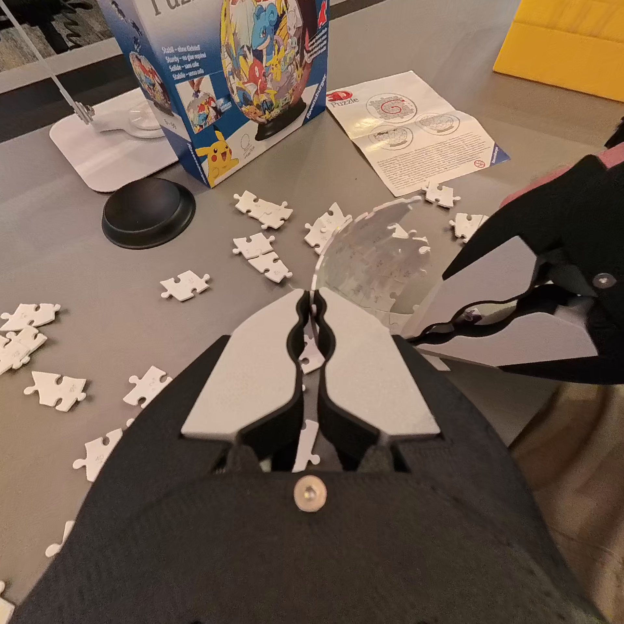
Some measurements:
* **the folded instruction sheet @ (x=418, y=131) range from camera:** 31.2 centimetres
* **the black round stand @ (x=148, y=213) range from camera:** 25.1 centimetres
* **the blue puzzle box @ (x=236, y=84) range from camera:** 23.5 centimetres
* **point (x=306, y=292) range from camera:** 12.3 centimetres
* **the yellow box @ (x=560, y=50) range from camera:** 32.3 centimetres
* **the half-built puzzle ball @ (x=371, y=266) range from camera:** 19.2 centimetres
